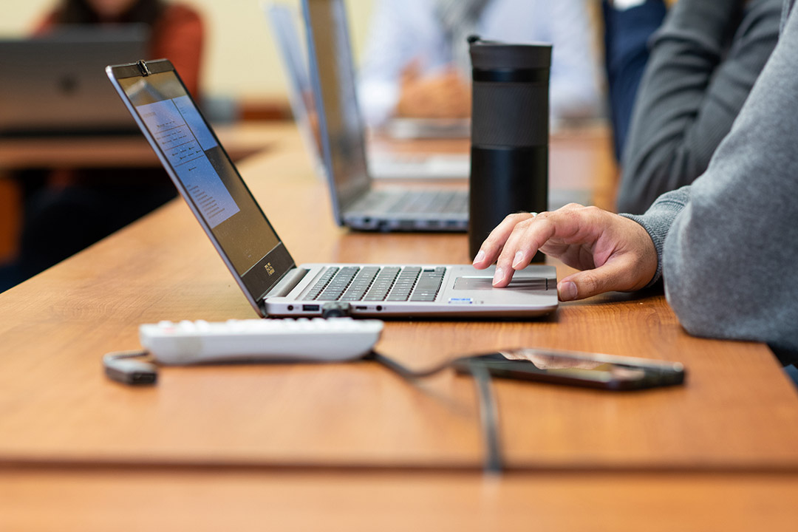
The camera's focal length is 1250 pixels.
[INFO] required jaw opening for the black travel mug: 6.7 centimetres
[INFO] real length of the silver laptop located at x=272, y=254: 39.3 centimetres
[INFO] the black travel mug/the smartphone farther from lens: The black travel mug
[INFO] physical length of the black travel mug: 18.8 centimetres
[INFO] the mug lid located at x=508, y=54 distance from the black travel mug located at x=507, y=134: 6.9 centimetres
